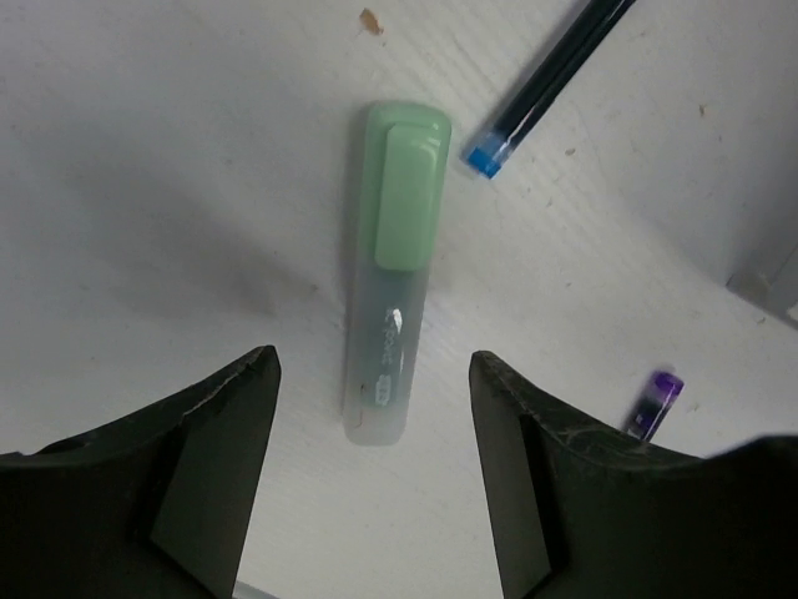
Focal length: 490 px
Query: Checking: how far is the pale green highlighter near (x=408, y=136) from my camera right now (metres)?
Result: Depth: 0.133 m.
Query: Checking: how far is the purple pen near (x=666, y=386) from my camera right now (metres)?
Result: Depth: 0.195 m.
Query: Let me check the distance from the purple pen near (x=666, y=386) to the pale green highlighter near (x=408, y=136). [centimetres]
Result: About 14.6 cm.
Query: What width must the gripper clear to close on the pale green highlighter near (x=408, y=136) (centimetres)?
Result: Around 2.3 cm, I'd say.
